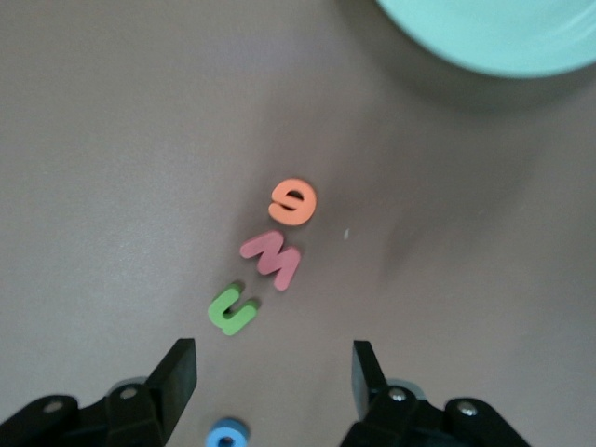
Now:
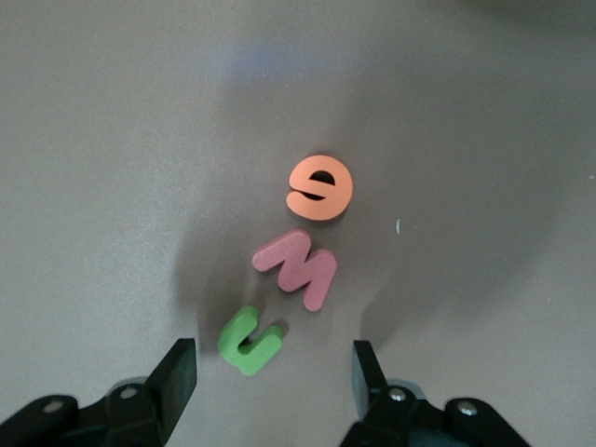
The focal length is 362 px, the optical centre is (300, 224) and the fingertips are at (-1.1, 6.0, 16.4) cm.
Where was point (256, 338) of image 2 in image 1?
[237, 307]
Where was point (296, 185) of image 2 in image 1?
[276, 199]
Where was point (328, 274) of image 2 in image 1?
[293, 264]
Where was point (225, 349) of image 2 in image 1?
[213, 314]
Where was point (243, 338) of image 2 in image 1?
[227, 307]
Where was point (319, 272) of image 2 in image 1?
[288, 262]
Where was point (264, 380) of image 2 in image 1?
[240, 340]
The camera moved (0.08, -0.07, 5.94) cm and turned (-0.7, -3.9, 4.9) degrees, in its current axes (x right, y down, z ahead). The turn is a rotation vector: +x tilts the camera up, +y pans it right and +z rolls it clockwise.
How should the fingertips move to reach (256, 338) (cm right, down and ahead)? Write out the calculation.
In image 1: (237, 307)
Lens distortion: small
With the camera's turn undone = (237, 307) rotated by (0.7, 3.9, -4.9) degrees = (269, 306)
Disparity in y = 306 - 338 = -32 px
Pixels from centre = 306 - 224 = 82 px
Depth = (focal length × move down - pixels from centre × move ahead) / disparity = (362 × (-0.07) - 82 × 5.94) / (-32) = (-25.34 - 487.08) / (-32) = -512.42 / (-32) = 16.0 cm
Right of the camera = (x - centre x) × depth / focal length = (256 - 300) × 16.0 / 362 = -1.9 cm
Down from the camera = (y - centre y) × depth / focal length = (338 - 224) × 16.0 / 362 = 5.0 cm
Offset = (right, down, depth) - fingertips = (-1.9, 5.0, 16.0) - (-1.1, 6.0, 16.4) = (-0.8, -1.0, -0.4) cm
Between the fingers? yes
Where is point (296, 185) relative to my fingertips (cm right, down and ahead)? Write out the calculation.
In image 1: (276, 199)
Lens distortion: small, but the parallax is too slight for a reliable depth
Depth by eye ≈ 14.4 cm
Right of the camera = (x - centre x) × depth / focal length = (296 - 300) × 14.4 / 362 = -0.2 cm
Down from the camera = (y - centre y) × depth / focal length = (185 - 224) × 14.4 / 362 = -1.6 cm
Offset = (right, down, depth) - fingertips = (-0.2, -1.6, 14.4) - (-1.1, 6.0, 16.4) = (0.9, -7.6, -2.0) cm
Between the fingers? no
